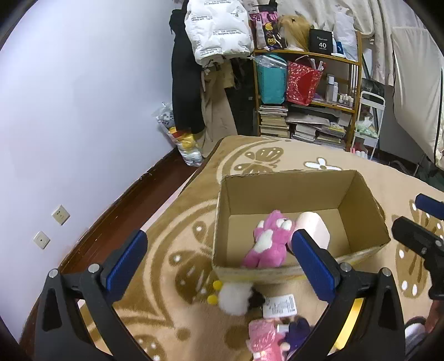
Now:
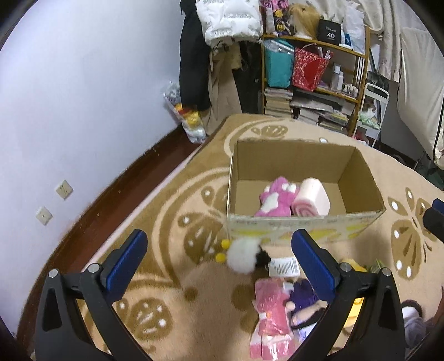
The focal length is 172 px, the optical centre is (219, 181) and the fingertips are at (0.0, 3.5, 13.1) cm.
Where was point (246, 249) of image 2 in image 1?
[237, 293]
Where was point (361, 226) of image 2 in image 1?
[363, 258]
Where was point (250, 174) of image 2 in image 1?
[243, 209]
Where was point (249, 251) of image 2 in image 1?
[240, 295]
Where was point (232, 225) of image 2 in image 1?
[220, 273]
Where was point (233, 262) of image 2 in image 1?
[225, 304]
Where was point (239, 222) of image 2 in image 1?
[226, 272]
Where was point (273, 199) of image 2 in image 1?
[267, 237]
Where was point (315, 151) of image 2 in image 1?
[312, 180]
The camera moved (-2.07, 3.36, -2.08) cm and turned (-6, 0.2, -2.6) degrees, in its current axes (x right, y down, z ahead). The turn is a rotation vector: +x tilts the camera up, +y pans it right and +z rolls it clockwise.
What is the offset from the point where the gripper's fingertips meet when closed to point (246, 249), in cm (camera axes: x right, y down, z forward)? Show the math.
In image 1: (237, 293)
Lens distortion: too large to triangulate
Estimated depth ≈ 22.9 cm
Right of the camera ≈ 3.8 cm
Down from the camera ≈ 9.7 cm
From the fingertips = (right, down, depth) - fingertips = (3.8, 9.7, 22.9) - (0.0, 3.5, 13.1) = (3.8, 6.2, 9.8) cm
Would closing now pinch that exact spot? no
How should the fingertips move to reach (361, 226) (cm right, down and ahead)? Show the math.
In image 1: (363, 258)
Lens distortion: too large to triangulate
Estimated depth ≈ 20.0 cm
Right of the camera ≈ 23.0 cm
Down from the camera ≈ 7.3 cm
From the fingertips = (right, down, depth) - fingertips = (23.0, 7.3, 20.0) - (0.0, 3.5, 13.1) = (23.0, 3.8, 6.9) cm
Would closing now pinch that exact spot? no
